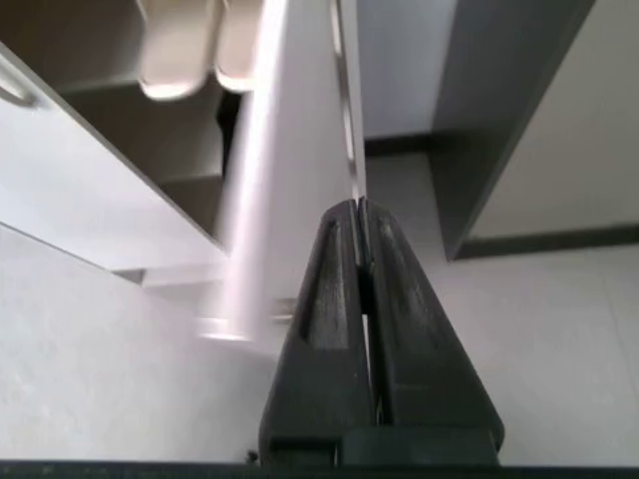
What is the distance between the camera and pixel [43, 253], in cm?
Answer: about 104.8cm
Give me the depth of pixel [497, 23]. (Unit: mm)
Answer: about 567mm
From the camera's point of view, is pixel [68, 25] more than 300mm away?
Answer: yep
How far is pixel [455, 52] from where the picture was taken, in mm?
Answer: about 782mm
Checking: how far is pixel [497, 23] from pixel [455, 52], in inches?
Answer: about 8.7in
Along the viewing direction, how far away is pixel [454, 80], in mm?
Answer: about 811mm
